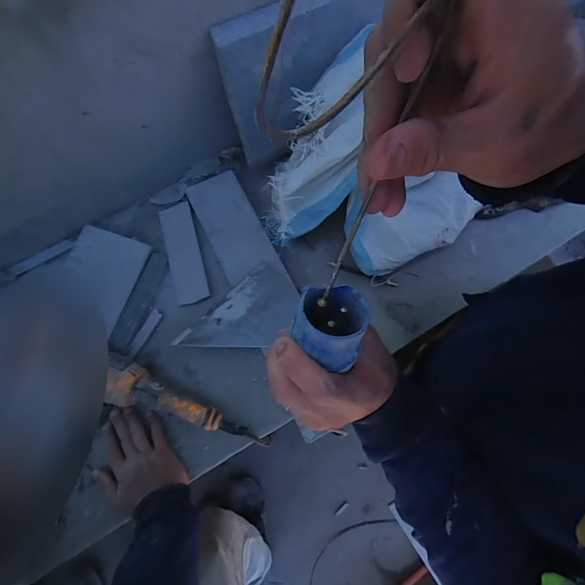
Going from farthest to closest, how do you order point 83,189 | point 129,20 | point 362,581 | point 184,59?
1. point 362,581
2. point 83,189
3. point 184,59
4. point 129,20

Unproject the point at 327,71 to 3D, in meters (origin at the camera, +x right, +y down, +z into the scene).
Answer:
(0.048, -0.305, 0.469)

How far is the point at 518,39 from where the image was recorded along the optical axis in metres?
0.12

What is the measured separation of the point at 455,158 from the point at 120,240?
0.57m

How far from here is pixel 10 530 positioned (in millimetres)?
453

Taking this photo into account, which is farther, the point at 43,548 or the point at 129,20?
the point at 43,548

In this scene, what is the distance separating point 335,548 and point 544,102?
134.1 centimetres

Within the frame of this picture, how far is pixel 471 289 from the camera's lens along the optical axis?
595 mm

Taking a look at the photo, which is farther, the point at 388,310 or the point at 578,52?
the point at 388,310

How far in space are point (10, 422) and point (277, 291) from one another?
1.378 feet

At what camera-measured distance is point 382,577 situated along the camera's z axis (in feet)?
3.60

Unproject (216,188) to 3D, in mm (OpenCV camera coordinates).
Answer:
(-138, -189, 617)

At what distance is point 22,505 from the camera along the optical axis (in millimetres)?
469

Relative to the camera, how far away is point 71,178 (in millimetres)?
502

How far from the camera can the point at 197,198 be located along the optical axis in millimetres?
611

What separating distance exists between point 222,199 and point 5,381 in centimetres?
42.2

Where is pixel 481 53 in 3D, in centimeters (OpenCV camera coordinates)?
(6.9, -8.8, 12.5)

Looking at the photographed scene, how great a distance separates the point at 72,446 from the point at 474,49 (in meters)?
0.64

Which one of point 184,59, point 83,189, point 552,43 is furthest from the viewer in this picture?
point 83,189

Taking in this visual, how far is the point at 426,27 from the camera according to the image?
0.12 metres

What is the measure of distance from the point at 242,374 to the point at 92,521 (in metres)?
0.30

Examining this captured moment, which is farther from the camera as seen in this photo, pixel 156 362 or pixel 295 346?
pixel 156 362

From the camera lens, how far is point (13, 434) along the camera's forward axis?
47.4cm
